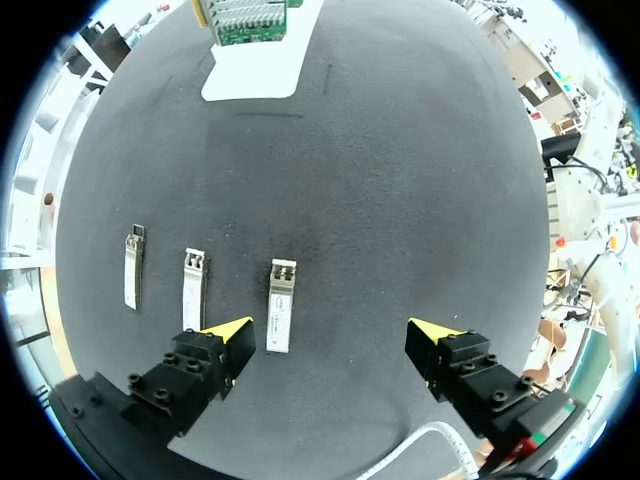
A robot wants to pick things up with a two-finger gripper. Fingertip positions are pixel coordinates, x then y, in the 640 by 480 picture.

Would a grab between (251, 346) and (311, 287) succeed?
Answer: No

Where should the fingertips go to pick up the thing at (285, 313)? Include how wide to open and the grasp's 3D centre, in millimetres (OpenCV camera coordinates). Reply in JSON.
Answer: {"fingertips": [[252, 303], [309, 310]], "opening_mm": 36, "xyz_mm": [-31, 39, 125]}

